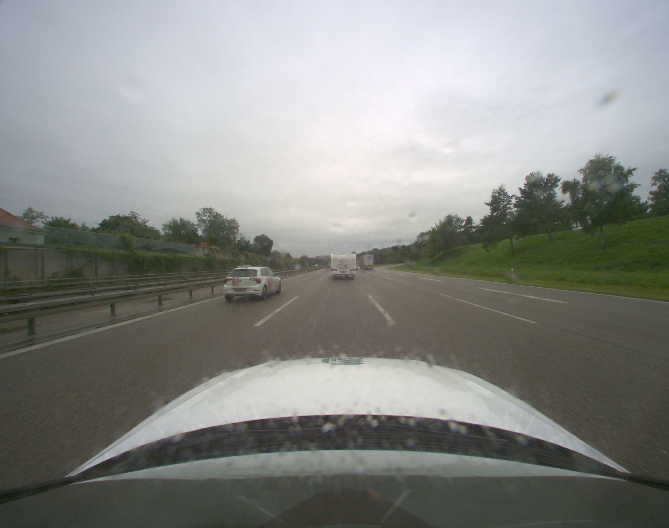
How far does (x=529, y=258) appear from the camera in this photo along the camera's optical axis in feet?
108

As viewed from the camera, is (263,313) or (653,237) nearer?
(263,313)

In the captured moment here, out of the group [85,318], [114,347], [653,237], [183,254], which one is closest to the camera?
[114,347]

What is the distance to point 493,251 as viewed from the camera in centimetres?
4602

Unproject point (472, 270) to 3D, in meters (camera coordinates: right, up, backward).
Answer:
(17.04, -1.03, -31.95)

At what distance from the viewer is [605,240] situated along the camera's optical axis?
82.7ft

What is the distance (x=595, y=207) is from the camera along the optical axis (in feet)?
80.3

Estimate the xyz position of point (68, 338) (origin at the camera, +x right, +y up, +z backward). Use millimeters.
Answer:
(-5745, -1586, -5311)

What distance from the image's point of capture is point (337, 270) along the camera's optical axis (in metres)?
23.2

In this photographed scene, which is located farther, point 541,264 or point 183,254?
point 183,254

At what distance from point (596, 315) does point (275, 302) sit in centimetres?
1024

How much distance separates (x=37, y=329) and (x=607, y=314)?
15.1m

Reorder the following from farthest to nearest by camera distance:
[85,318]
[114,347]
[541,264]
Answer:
[541,264], [85,318], [114,347]

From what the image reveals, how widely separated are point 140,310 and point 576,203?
3659 centimetres

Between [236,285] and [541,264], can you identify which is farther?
[541,264]

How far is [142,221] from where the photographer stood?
64.7 metres

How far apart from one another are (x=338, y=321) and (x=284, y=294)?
6913 mm

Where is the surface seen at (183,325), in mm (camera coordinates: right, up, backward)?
(-3928, -1580, -6331)

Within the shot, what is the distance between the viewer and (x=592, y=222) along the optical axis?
83.2 ft

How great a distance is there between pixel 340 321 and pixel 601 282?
1883 centimetres

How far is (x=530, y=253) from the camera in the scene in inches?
1372

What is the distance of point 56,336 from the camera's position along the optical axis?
5412 millimetres

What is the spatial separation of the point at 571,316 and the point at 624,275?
1390cm
